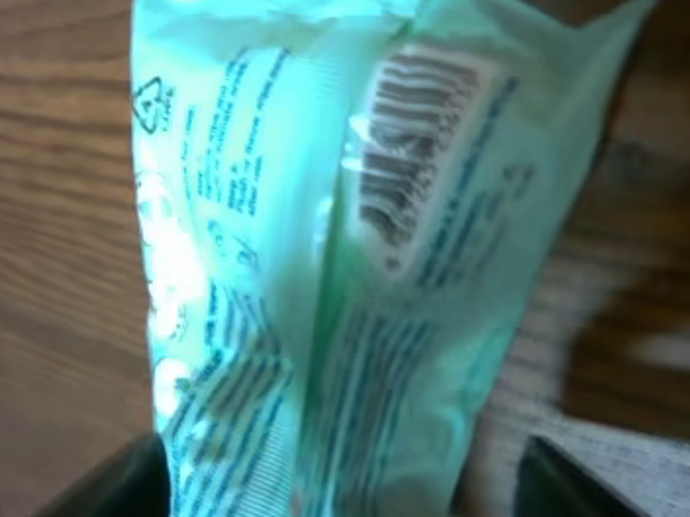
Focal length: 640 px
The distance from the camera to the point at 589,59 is 8.3 centimetres.
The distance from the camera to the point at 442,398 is 9.9 centimetres.
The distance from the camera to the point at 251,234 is 8.9 centimetres.
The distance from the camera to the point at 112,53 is 13.1 centimetres.
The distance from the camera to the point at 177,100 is 9.6 centimetres.
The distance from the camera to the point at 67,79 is 14.1 centimetres.
